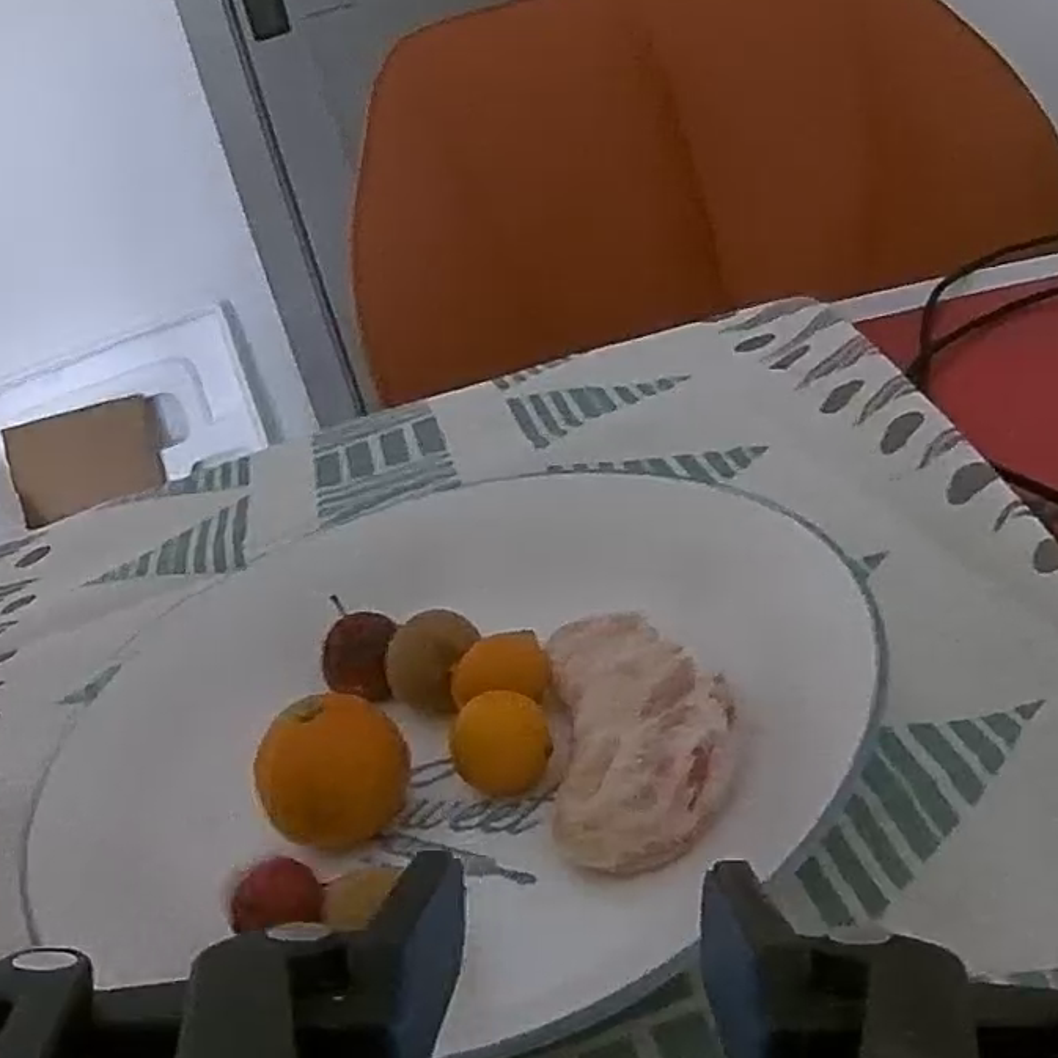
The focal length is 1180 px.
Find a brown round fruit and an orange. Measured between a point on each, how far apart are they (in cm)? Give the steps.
Brown round fruit: at (425, 651), depth ≈ 31.2 cm
Orange: at (327, 766), depth ≈ 27.2 cm
Difference in the image plane ≈ 3.1 cm
Depth difference = 31.2 - 27.2 = 4.0 cm
Distance = sqrt(difference in the image plane^2 + depth difference^2) = sqrt(3.1^2 + 4.0^2) = 5.1 cm
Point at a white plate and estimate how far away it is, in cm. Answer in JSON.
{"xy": [145, 829], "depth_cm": 28.1}
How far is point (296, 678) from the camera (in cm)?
33.4
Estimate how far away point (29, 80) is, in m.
1.45
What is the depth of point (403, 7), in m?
1.50
